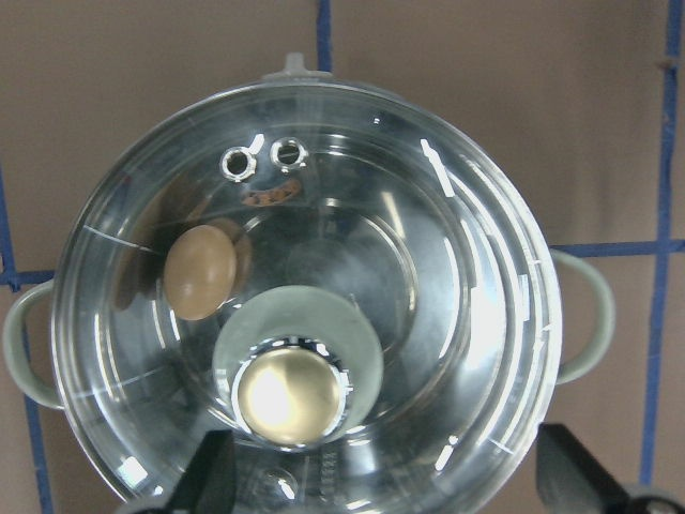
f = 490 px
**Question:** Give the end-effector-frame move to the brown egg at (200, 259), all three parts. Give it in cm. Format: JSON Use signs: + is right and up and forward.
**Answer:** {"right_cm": -10, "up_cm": 4, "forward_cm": 14}

